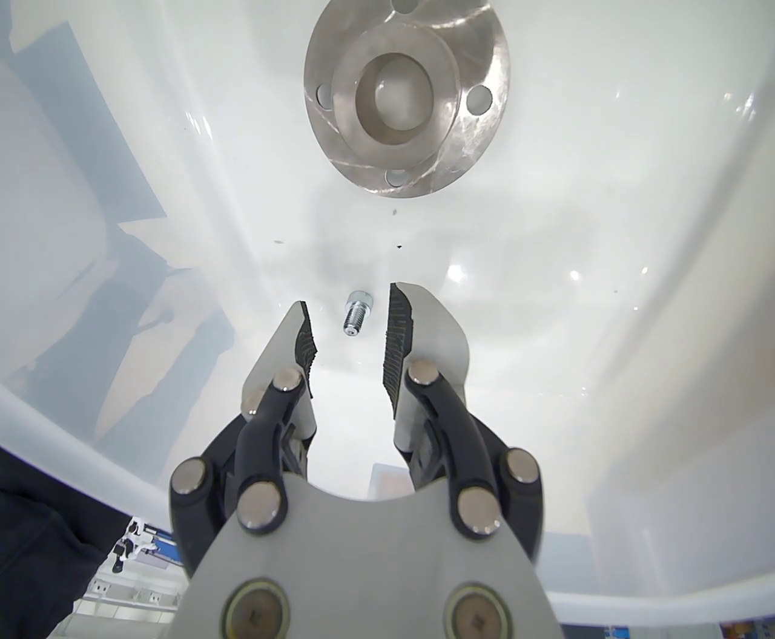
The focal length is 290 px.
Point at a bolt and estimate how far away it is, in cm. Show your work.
Pixel: (354, 316)
Edges: (345, 334), (365, 291)
Apparent span = √((365 − 345)² + (334 − 291)²) = 47 px
True span ≈ 2.3 cm
Depth = focal length × true span ÷ apparent span = 290 × 2.3 ÷ 47 = 14.2 cm
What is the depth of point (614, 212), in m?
0.093
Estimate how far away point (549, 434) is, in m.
0.176
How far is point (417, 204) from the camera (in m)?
0.106
